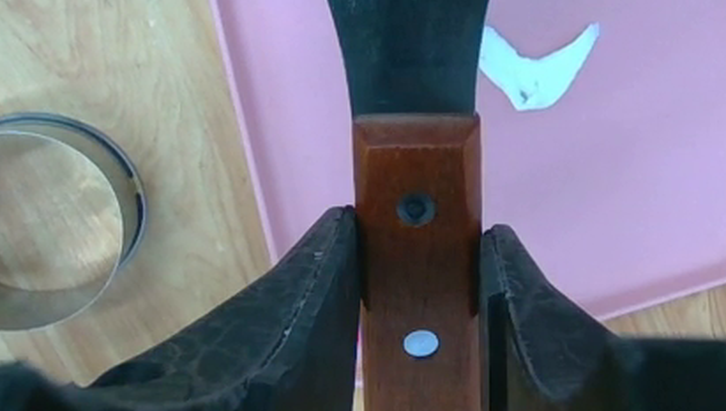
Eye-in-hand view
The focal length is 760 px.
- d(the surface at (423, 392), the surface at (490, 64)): 181 millimeters.
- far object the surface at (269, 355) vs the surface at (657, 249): The surface at (657, 249).
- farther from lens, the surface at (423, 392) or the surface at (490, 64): The surface at (490, 64).
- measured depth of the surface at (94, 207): 291 millimeters.
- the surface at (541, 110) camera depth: 304 millimeters.
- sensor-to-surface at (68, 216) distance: 290 millimeters.
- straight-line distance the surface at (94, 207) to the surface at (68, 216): 10 millimeters.
